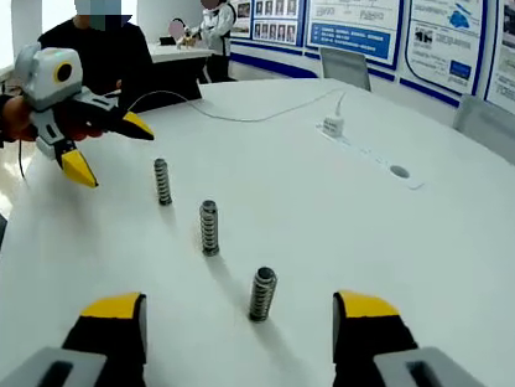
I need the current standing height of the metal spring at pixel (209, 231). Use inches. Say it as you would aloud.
Two inches.
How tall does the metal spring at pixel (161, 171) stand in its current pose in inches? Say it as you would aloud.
Two inches.
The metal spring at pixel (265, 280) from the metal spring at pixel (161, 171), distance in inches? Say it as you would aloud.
Seven inches.
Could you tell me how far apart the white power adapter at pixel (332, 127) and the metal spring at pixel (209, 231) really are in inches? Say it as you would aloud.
Fourteen inches.
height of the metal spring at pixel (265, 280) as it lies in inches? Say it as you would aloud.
Two inches.
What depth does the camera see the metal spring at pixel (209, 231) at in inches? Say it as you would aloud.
Nine inches.
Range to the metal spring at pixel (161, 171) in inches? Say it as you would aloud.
Eleven inches.
